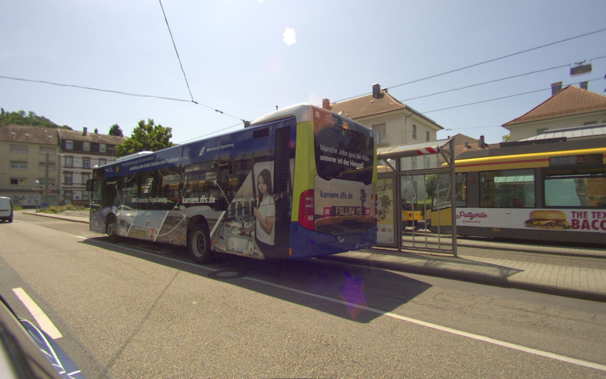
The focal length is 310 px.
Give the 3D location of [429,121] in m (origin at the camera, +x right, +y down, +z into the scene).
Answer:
(14.37, -7.15, 34.48)

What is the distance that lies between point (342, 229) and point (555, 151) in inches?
347

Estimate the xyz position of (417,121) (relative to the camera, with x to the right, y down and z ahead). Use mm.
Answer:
(12744, -6989, 33610)

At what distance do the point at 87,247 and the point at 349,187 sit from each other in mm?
9122

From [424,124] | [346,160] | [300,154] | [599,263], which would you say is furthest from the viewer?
[424,124]

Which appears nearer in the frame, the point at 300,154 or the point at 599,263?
the point at 300,154

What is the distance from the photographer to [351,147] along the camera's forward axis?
6128 millimetres

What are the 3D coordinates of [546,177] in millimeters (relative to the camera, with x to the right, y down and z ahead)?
(7792, -349, 9869)

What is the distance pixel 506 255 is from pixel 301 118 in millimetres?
6983

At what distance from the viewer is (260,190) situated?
5.90m

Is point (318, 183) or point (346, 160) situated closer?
point (318, 183)

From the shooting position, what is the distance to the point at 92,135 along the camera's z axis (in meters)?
71.6

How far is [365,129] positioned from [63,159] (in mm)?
75042

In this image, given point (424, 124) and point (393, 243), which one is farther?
point (424, 124)

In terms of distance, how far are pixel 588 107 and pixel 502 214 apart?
32158 millimetres

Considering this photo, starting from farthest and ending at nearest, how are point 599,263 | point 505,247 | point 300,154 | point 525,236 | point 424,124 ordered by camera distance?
point 424,124 → point 525,236 → point 505,247 → point 599,263 → point 300,154

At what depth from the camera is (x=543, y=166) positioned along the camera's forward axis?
9.90m

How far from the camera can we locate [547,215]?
9.77 m

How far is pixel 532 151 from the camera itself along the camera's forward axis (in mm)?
10272

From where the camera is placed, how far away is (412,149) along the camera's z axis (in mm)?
7085

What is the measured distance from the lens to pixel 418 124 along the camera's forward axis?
33.9 metres

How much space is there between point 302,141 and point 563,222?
9174 millimetres

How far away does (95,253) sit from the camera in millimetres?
8985
